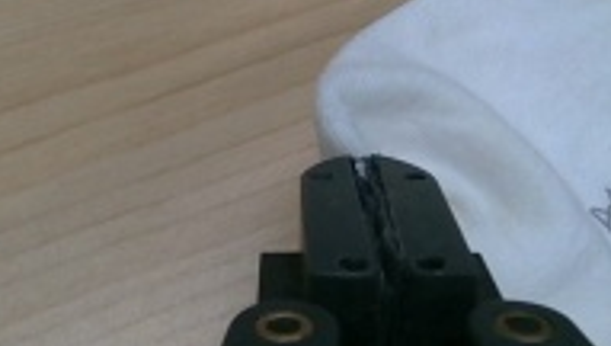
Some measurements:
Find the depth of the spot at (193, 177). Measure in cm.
16.8 centimeters
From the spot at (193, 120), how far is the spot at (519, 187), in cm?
8.8 centimeters
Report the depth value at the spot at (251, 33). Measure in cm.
18.8 centimeters
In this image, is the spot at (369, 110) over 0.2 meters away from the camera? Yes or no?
no
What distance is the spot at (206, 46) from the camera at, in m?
0.185 meters
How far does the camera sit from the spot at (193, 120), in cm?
17.5 centimeters
